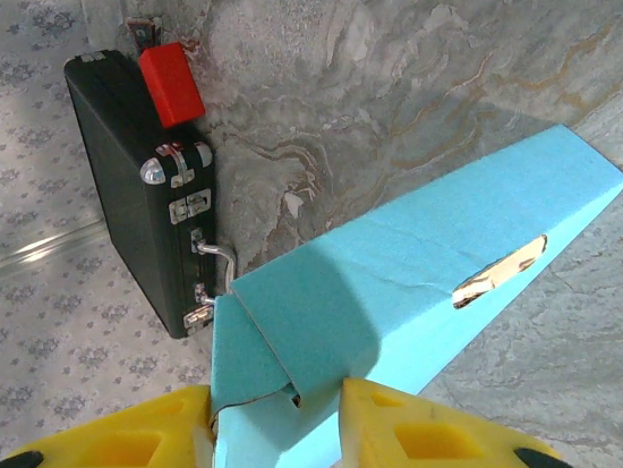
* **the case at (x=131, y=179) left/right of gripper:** left
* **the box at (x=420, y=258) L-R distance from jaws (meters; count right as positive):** 0.04
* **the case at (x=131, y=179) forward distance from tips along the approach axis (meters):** 0.30
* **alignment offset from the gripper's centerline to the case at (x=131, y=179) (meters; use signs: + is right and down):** -0.13, 0.05
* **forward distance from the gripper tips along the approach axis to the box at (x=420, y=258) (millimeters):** 31
